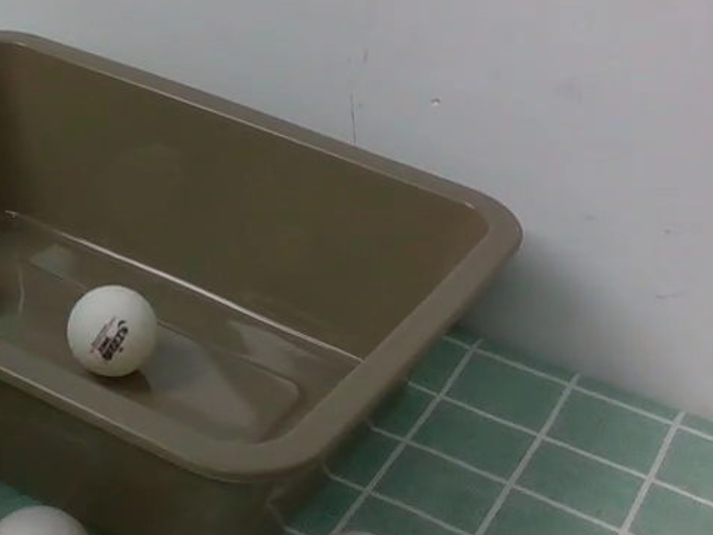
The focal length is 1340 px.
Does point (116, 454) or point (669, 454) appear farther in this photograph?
point (669, 454)

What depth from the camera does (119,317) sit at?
0.601 m

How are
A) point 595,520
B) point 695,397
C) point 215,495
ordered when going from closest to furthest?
point 215,495 < point 595,520 < point 695,397

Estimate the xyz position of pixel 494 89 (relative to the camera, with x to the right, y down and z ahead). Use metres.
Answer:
(0.063, -0.082, 0.634)

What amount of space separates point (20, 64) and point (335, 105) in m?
0.167

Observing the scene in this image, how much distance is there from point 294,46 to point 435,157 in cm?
8.8

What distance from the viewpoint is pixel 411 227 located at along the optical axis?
62.1cm

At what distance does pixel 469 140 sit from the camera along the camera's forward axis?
651mm

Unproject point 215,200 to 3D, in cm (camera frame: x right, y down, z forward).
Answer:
(-7.0, -3.3, 66.6)

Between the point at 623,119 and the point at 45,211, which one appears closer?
the point at 623,119

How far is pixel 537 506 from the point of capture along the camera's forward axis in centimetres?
58.6

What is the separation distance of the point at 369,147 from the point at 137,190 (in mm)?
121

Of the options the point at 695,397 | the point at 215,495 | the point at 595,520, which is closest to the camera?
the point at 215,495

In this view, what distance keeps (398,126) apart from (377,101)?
0.016 metres

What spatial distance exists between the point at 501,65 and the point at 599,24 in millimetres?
48

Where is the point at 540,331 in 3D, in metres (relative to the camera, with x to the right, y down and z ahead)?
(0.091, 0.032, 0.682)

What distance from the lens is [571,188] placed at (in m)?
0.640

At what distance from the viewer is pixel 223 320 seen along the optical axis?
0.672 m

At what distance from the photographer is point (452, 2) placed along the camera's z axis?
2.045 feet

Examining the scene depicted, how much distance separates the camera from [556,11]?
1.984ft

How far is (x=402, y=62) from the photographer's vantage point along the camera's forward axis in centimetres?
64.7

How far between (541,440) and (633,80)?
0.166 m

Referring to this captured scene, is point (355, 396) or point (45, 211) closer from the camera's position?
point (355, 396)
